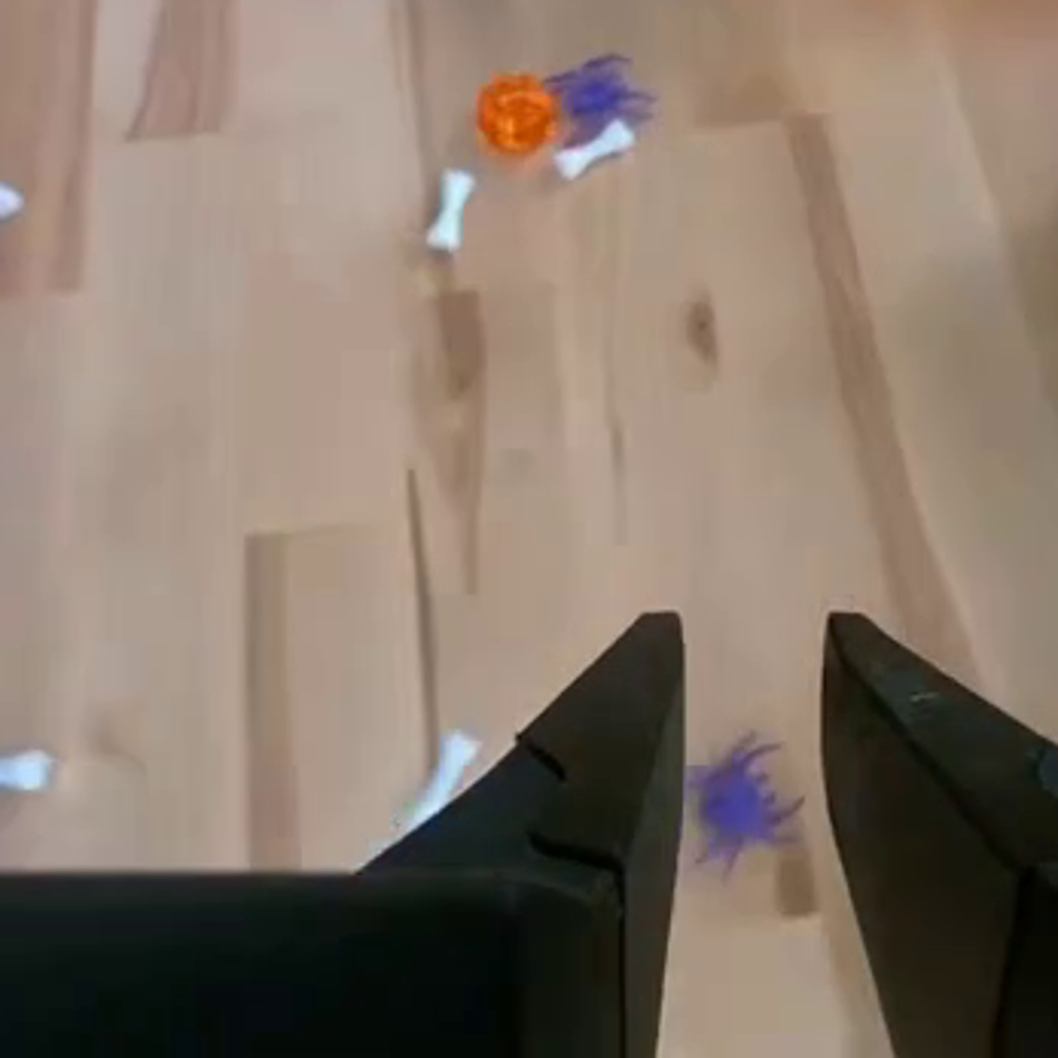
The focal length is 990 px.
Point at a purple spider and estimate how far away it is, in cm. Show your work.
Pixel: (739, 812)
Edges: (716, 761), (759, 842)
Span in pixels = √((759 − 716)² + (842 − 761)²) = 92 px
Physical span ≈ 2.1 cm
Distance = focal length × physical span / span in pixels = 990 × 2.1 / 92 = 22.6 cm
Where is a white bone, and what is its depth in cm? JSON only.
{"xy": [611, 141], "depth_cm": 29.2}
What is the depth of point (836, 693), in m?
0.097
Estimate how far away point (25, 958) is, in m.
0.034
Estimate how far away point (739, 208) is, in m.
0.289
